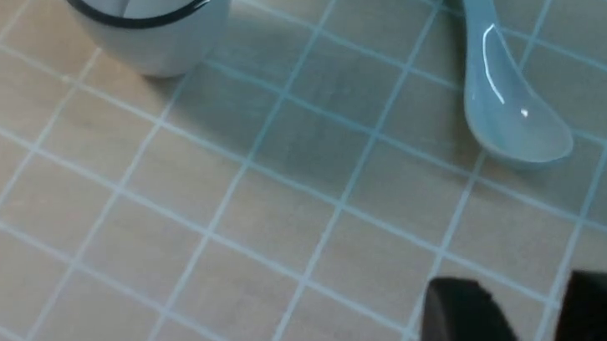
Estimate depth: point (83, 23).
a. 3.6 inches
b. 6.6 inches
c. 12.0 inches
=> c
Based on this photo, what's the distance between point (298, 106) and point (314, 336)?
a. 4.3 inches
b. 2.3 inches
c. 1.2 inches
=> a
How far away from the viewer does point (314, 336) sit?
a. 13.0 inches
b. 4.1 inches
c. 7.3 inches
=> a
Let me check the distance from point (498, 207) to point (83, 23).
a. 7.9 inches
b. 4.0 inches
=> a
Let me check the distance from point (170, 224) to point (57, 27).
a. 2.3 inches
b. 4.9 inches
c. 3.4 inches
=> b
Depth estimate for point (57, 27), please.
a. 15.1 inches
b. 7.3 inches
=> a
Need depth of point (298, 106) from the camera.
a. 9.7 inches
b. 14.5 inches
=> b
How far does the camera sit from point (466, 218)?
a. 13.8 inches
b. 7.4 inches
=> a
